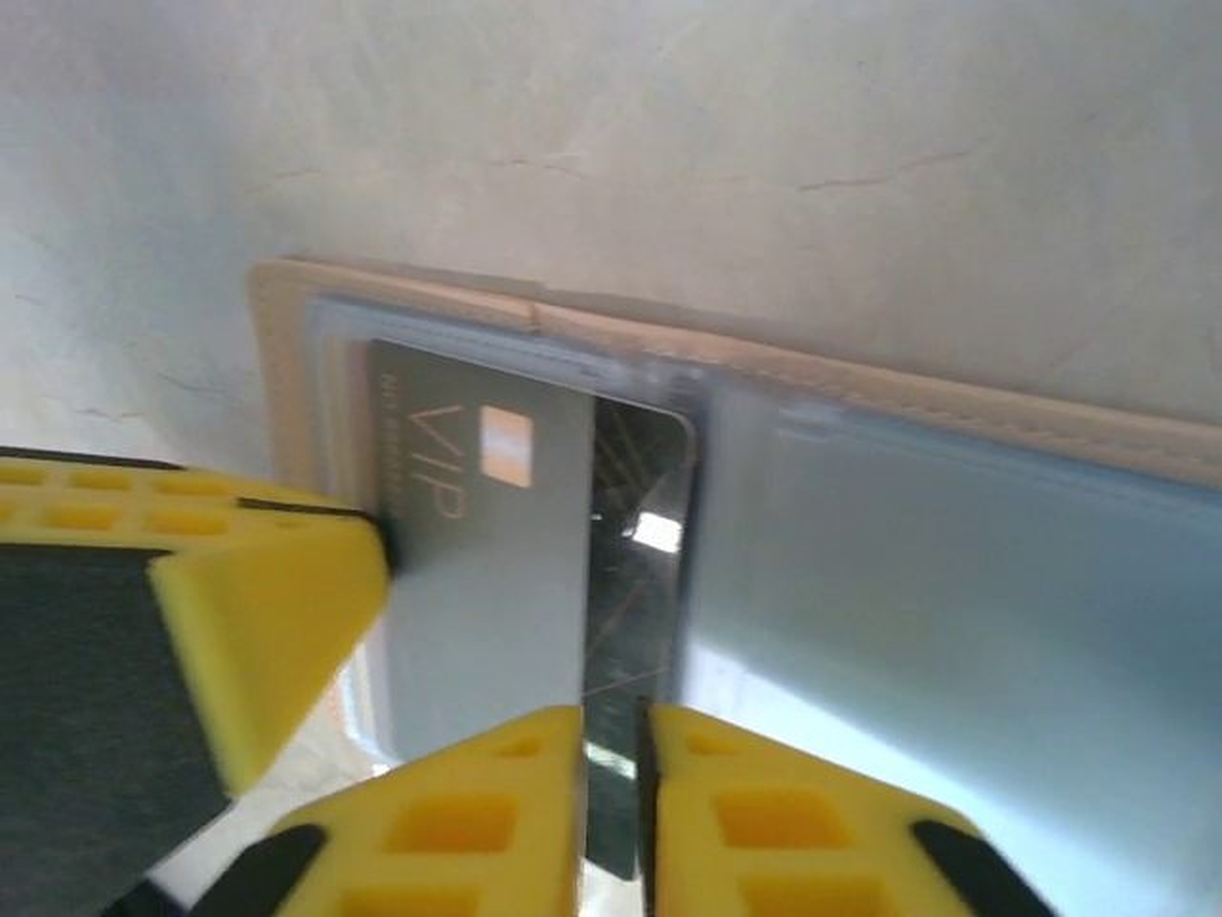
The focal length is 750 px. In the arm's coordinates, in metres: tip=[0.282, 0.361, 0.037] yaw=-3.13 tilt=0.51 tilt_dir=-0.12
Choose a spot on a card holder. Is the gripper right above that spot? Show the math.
Card holder: at (917, 591)
Going straight down, the gripper lands at: (672, 664)
Offset right in the image ≈ 0.030 m
Offset up in the image ≈ 0.018 m
Image right, in the arm's axes = (cos(yaw), sin(yaw)) = (cos(-3.13), sin(-3.13)) = (-1.000, -0.012)
Image up, in the arm's axes = (-sin(yaw), cos(yaw)) = (0.012, -1.000)
Move = offset right × image right + offset up × image up = 0.030 × (-1.000, -0.012) + 0.018 × (0.012, -1.000) = (-0.030, -0.018) m
New position = tip + move = (0.282, 0.361) + (-0.030, -0.018) = (0.252, 0.343) m
Length of the move = √((-0.030)² + (-0.018)²) = 0.035 m
Lined up (within 0.02 m)? 0.035 ≥ 0.02, so no
